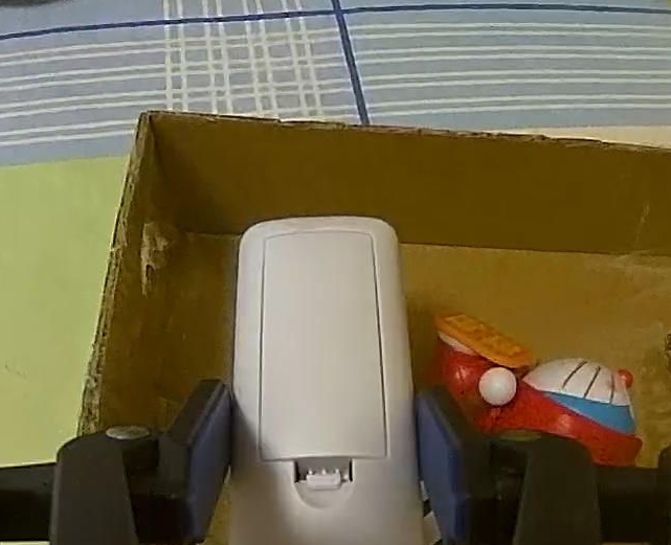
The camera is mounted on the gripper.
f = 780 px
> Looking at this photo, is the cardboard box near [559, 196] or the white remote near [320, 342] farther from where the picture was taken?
cardboard box
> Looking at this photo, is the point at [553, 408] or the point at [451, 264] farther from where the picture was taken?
point at [451, 264]
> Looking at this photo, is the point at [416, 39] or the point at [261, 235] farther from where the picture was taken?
point at [416, 39]
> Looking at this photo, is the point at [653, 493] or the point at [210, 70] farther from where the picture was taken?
point at [210, 70]
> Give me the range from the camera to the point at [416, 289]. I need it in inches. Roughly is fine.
10
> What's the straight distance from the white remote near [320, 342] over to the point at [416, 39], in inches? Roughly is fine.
8
